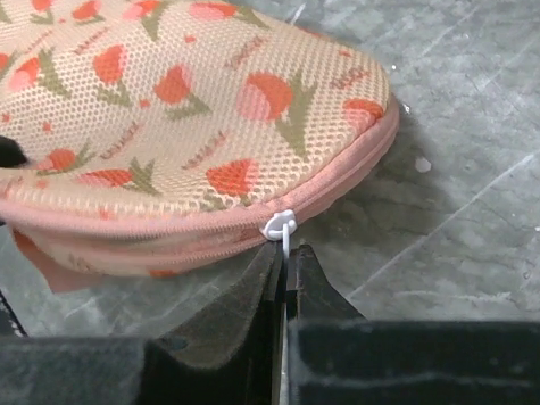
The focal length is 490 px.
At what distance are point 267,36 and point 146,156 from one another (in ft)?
0.242

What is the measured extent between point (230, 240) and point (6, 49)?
21.0cm

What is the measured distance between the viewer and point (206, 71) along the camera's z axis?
210 mm

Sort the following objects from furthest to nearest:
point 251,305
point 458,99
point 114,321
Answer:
point 114,321
point 458,99
point 251,305

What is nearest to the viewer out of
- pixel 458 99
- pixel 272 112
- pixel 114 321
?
pixel 272 112

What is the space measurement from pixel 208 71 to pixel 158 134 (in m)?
0.035

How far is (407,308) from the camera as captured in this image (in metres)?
0.205

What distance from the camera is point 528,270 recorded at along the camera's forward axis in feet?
0.596

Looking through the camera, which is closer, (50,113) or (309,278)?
(309,278)

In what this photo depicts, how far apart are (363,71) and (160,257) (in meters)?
0.109

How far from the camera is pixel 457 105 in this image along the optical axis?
0.214m

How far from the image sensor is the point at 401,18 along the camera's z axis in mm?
243

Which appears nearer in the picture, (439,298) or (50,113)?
(439,298)

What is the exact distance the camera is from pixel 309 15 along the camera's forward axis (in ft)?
0.911

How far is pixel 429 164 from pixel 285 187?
0.088 meters

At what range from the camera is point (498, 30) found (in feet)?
0.696

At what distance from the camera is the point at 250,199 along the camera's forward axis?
0.154m

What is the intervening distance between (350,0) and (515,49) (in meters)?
0.096

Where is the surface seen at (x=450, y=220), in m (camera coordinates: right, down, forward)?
(0.077, 0.007, 0.203)

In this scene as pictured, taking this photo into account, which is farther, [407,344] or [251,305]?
[251,305]

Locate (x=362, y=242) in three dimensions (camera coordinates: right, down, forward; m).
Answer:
(0.042, 0.018, 0.224)

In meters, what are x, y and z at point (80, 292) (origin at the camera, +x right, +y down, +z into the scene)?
(-0.121, 0.058, 0.328)

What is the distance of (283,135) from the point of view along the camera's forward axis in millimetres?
175
